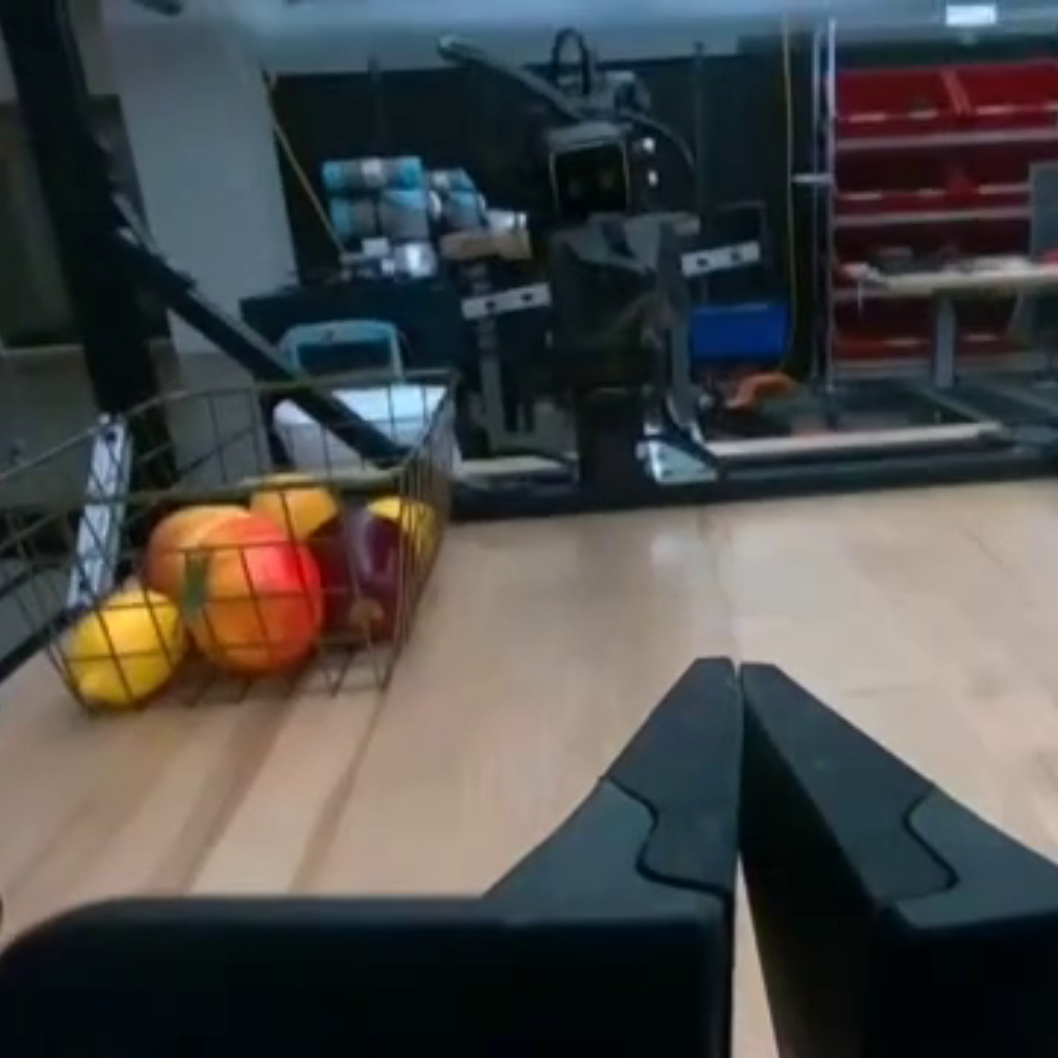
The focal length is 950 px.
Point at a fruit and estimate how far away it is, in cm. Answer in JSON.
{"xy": [124, 645], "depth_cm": 48.6}
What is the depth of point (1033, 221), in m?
3.567
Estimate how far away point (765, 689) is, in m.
0.096
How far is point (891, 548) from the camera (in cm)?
65.3
